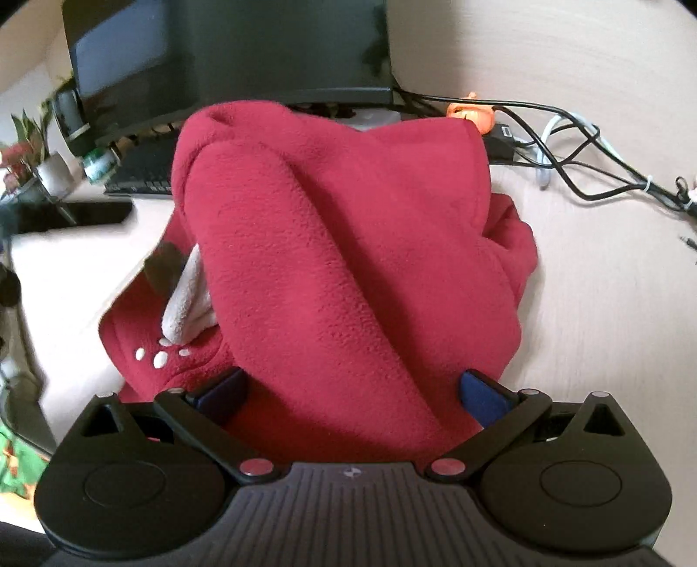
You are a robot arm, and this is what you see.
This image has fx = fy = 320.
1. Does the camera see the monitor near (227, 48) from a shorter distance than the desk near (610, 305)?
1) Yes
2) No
2
